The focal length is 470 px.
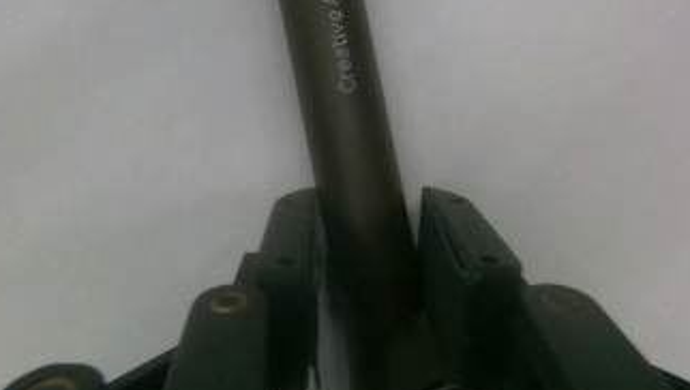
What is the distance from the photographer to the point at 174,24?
11.0 centimetres

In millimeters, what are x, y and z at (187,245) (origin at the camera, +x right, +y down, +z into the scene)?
(-37, 12, 107)

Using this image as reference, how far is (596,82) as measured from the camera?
12.2 centimetres

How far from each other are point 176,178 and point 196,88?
0.022m

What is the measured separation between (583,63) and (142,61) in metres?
0.110

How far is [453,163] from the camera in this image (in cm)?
11.6

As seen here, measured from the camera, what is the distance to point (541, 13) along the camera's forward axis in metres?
0.121

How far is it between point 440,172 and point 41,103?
9.6 centimetres

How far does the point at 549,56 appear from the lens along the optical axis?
121 mm

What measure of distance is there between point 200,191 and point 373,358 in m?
0.055

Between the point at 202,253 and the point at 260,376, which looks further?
the point at 202,253

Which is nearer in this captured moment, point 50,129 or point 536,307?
point 536,307

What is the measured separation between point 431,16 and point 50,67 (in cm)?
9.3

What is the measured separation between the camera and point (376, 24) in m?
0.116

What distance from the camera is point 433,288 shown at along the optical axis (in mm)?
83

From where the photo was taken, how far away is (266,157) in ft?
0.362

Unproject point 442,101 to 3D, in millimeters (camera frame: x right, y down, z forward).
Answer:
(24, -23, 116)

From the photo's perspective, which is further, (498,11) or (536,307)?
(498,11)

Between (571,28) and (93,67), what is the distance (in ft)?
0.392

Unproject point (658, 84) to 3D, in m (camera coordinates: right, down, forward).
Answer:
(0.081, -0.029, 0.124)

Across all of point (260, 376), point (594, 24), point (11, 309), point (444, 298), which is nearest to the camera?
point (260, 376)

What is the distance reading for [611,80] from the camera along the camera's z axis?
0.122 m

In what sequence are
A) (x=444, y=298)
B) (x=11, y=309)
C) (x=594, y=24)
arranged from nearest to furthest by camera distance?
1. (x=444, y=298)
2. (x=11, y=309)
3. (x=594, y=24)
